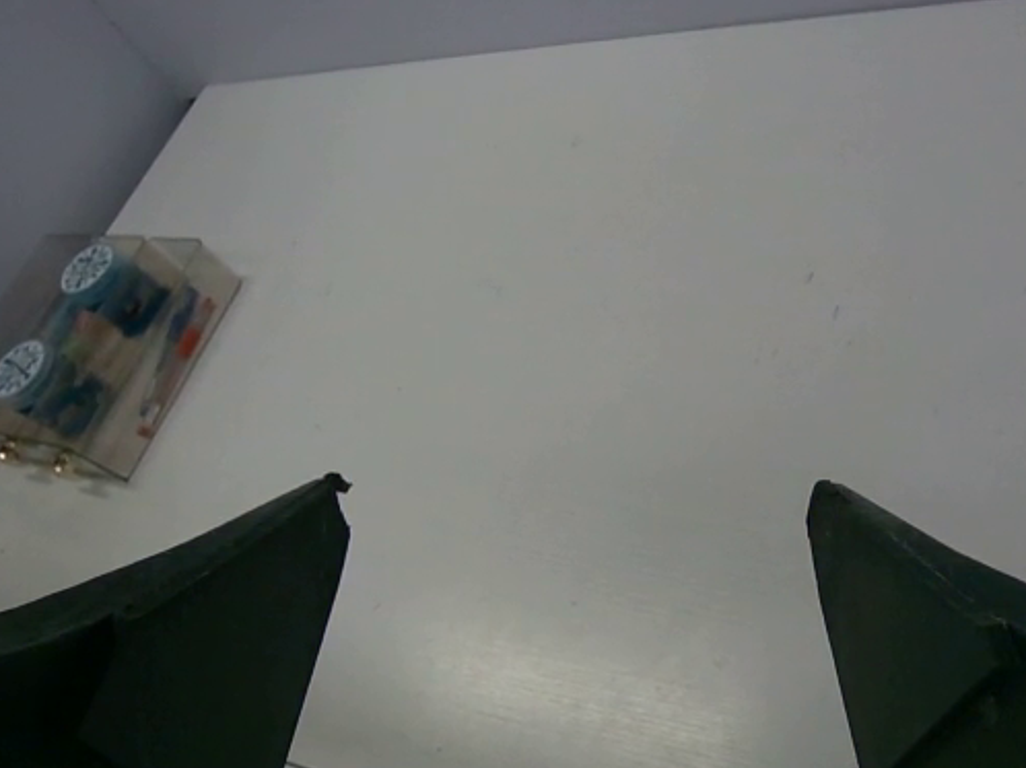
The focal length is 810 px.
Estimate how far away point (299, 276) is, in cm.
77.1
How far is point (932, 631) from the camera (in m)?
0.093
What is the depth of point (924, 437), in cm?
49.7
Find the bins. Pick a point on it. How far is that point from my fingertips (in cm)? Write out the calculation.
Where the fingertips would meet: pixel (573, 501), depth ≈ 14.9 cm
Bins: pixel (219, 281), depth ≈ 79.2 cm
Ahead = object depth - fingertip depth = 79.2 - 14.9 = 64.3 cm
Right of the fingertips ≈ -37.5 cm
Down from the fingertips ≈ -13.4 cm
Total distance = √(ahead² + right² + down²) = √(64.3² + (-37.5)² + (-13.4)²) = 75.6 cm
